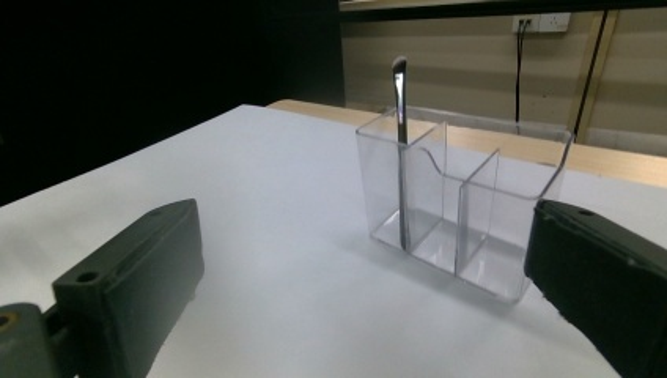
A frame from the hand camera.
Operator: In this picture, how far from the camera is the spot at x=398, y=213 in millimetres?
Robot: 261 mm.
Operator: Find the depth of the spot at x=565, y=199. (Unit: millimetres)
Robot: 304 mm.
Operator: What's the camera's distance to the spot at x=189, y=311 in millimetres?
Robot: 261 mm.
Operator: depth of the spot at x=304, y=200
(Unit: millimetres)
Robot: 366 mm.
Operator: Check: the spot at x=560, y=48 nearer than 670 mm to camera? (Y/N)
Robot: N.
